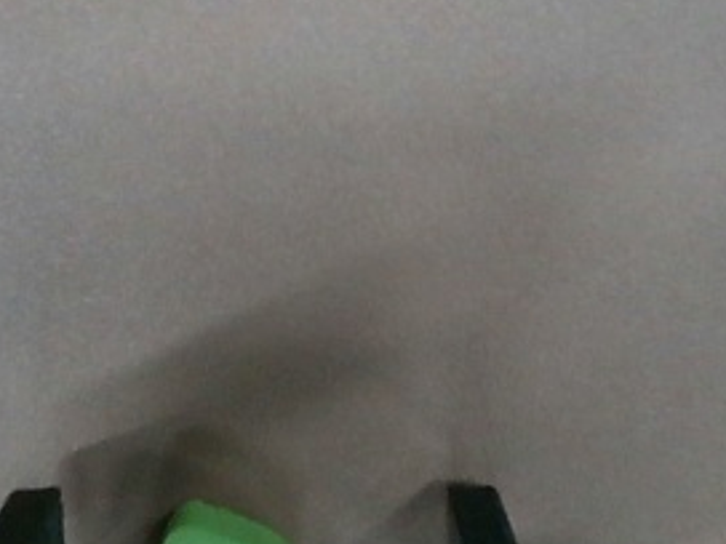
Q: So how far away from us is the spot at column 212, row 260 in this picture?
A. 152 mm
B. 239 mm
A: A.
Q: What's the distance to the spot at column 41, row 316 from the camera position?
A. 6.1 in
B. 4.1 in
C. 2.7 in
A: A.
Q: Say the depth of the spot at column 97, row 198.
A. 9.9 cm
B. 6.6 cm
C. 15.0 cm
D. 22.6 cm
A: C.
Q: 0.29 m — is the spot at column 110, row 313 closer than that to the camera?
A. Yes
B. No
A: A.
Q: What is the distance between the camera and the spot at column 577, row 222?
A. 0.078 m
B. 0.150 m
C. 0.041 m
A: B.
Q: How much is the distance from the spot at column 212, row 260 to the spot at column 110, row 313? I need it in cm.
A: 1.8 cm
